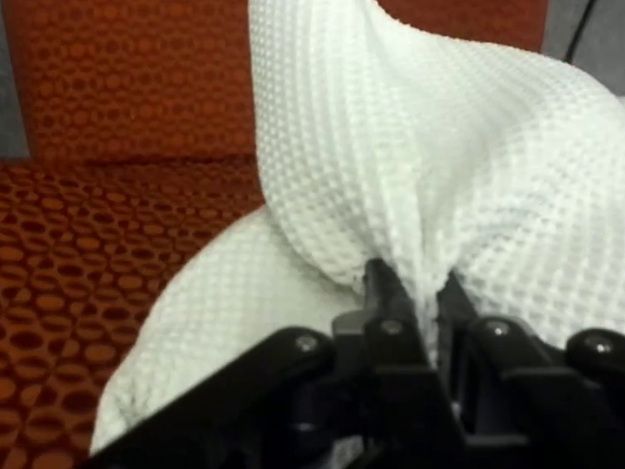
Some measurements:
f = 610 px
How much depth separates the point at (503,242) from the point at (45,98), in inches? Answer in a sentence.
The point at (45,98) sits 15.0 inches further back.
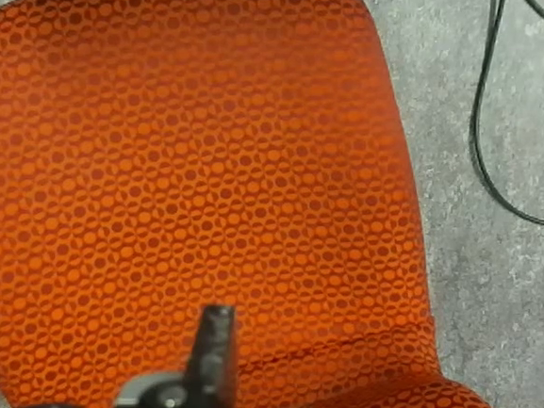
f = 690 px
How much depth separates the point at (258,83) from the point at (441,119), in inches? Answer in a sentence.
The point at (441,119) sits 20.4 inches further back.
